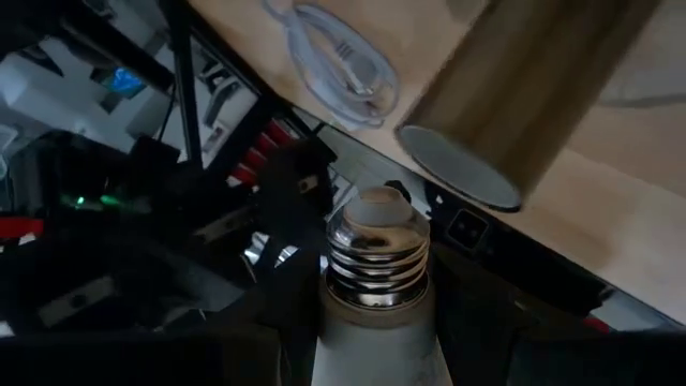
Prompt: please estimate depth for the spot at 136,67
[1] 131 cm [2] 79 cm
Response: [2] 79 cm

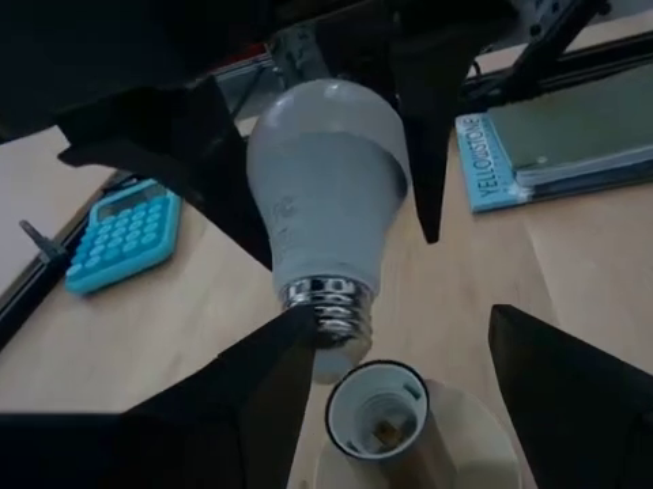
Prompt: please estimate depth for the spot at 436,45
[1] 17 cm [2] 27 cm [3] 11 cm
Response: [3] 11 cm

